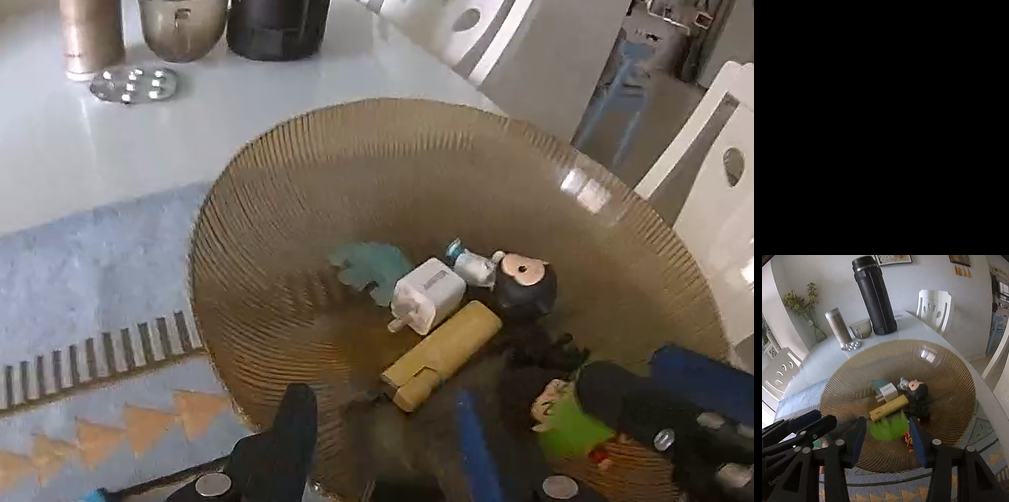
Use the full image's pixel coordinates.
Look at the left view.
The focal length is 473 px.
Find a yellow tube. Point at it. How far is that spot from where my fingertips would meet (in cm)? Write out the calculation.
Where the fingertips would meet: at (382, 397), depth ≈ 13.1 cm
Yellow tube: at (442, 354), depth ≈ 23.5 cm
Ahead = object depth − fingertip depth = 23.5 − 13.1 = 10.4 cm
Right of the fingertips ≈ 3.0 cm
Down from the fingertips ≈ 0.5 cm
Distance = √(ahead² + right² + down²) = √(10.4² + 3.0² + 0.5²) = 10.8 cm
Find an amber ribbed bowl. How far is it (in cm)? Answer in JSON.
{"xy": [311, 193], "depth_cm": 25.8}
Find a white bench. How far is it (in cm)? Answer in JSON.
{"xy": [3, 132], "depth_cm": 31.3}
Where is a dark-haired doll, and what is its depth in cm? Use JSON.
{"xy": [523, 280], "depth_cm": 24.9}
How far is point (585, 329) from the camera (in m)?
0.263
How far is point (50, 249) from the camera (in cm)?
24.3
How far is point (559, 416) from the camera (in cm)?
19.5
